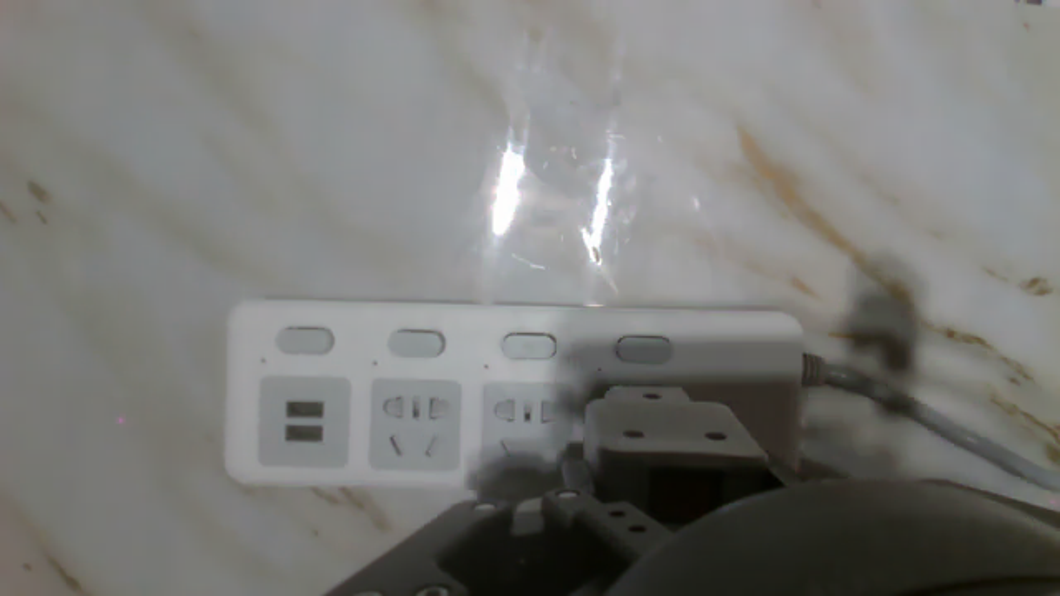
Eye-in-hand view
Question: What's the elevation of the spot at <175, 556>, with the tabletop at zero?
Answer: approx. 0.0 cm

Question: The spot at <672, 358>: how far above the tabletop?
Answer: approx. 3.2 cm

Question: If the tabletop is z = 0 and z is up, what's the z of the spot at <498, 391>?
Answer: approx. 3.1 cm

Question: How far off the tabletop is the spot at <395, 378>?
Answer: approx. 3.1 cm

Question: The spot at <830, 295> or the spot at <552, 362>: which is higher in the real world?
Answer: the spot at <552, 362>

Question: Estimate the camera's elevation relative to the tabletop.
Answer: approx. 30.5 cm

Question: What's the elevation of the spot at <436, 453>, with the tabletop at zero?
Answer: approx. 3.0 cm

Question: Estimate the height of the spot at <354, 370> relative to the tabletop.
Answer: approx. 3.1 cm

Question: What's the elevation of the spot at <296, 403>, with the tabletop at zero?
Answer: approx. 3.1 cm

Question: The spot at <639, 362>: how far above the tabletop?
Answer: approx. 3.2 cm

